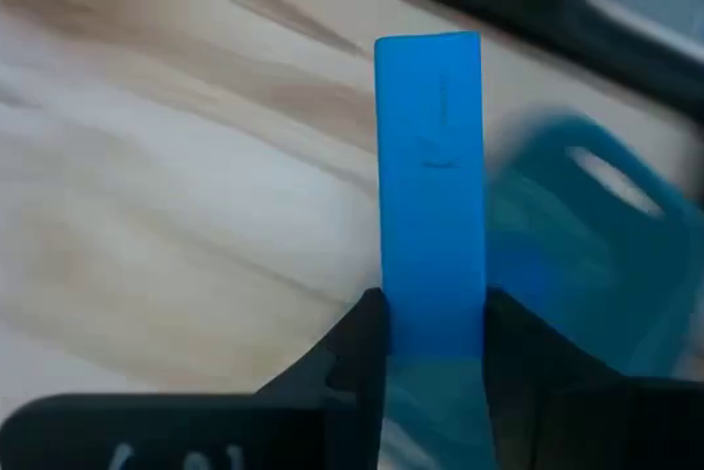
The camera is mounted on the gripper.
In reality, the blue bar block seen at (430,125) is 2.3 centimeters wide.
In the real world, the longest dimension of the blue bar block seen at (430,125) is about 7.1 centimeters.
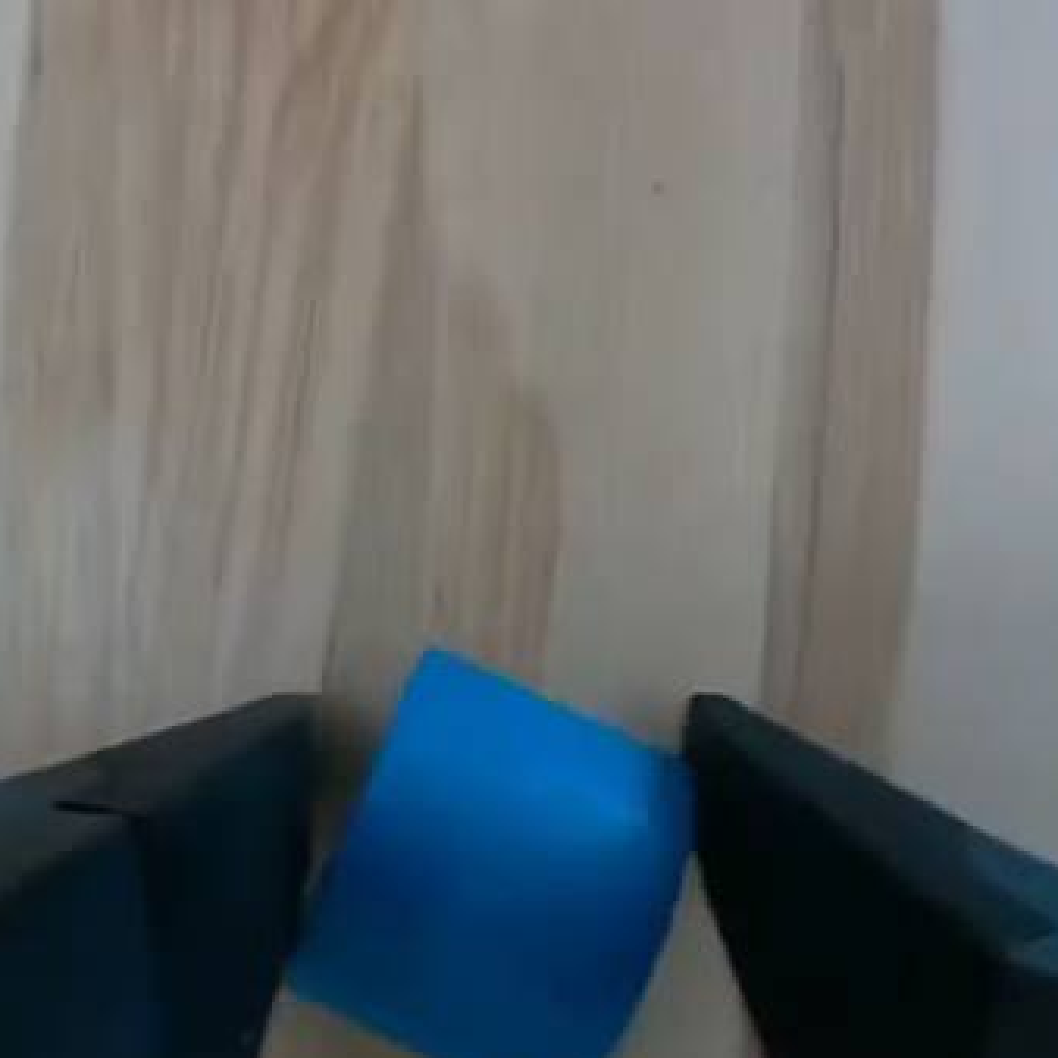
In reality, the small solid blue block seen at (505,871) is 2.8 centimeters wide.
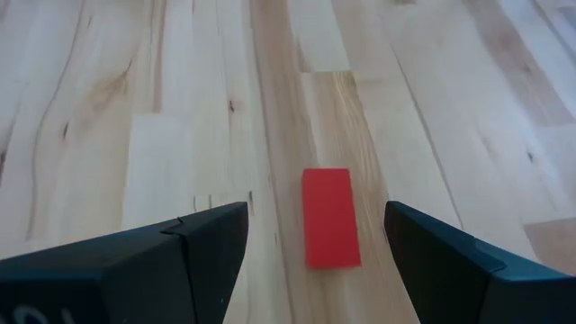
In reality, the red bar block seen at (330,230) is 3.1 centimeters wide.
